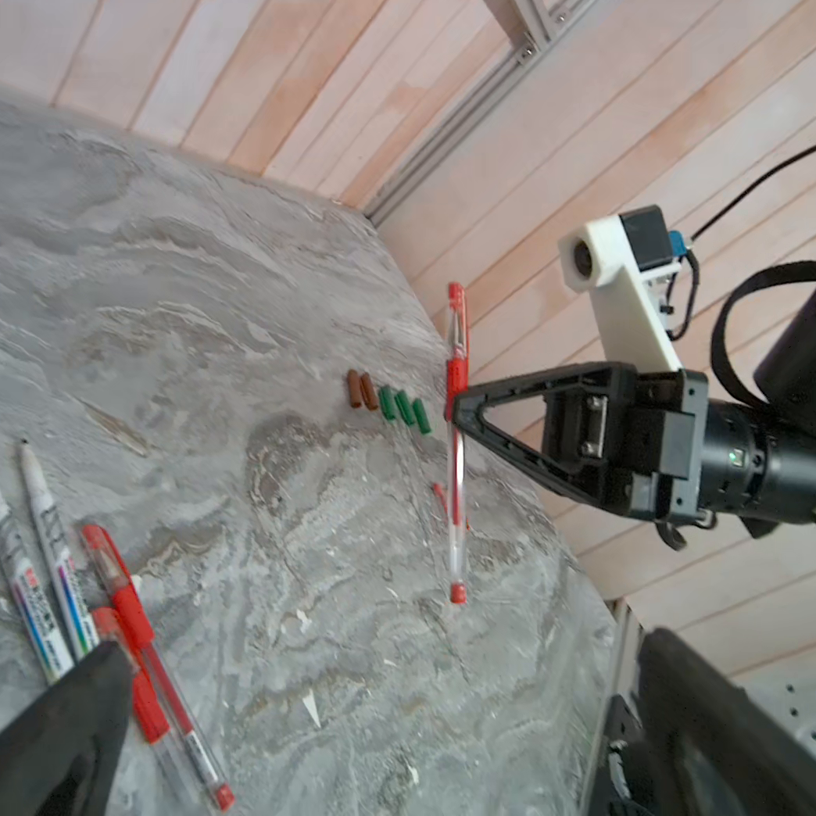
distance left right from fingers to the red pen @ (109, 563) in millimetres?

144 millimetres to the left

I need the approach-axis distance from the fingertips to the red pen @ (109, 563). (Unit: millimetres)

~138 millimetres

